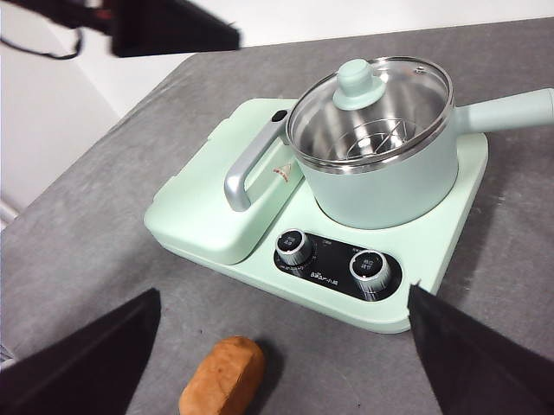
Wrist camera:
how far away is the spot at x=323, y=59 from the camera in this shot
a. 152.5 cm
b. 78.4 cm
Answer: b
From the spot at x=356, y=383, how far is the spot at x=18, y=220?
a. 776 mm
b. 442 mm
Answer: a
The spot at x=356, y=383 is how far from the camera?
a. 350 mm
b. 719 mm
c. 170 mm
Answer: a
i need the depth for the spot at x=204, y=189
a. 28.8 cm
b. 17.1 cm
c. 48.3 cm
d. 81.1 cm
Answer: c
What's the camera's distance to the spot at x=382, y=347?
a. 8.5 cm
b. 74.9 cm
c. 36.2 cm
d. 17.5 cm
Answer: c
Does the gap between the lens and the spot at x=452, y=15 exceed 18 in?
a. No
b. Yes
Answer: b
